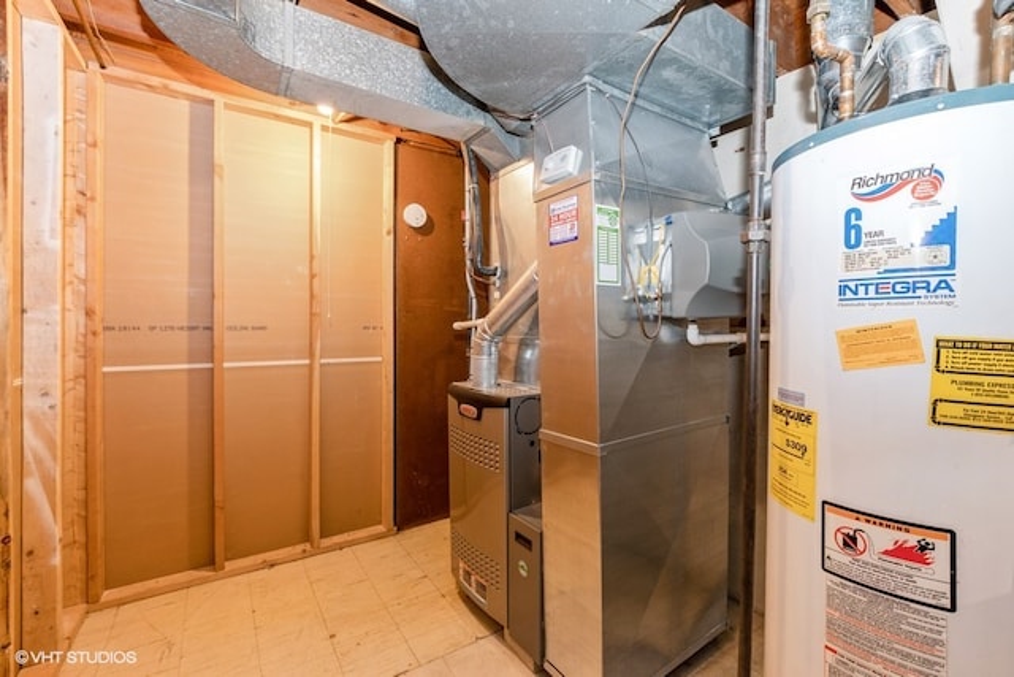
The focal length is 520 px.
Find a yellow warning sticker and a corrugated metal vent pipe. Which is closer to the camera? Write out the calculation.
Yellow warning sticker: pixel (794, 457), depth ~ 97.2 cm
Corrugated metal vent pipe: pixel (498, 327), depth ~ 178.9 cm
Comparison: 97.2 < 178.9
Answer: yellow warning sticker
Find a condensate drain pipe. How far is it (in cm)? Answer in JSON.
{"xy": [716, 336], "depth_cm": 150.5}
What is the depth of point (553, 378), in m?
1.481
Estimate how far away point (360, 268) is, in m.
2.376
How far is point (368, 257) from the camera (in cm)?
239.5
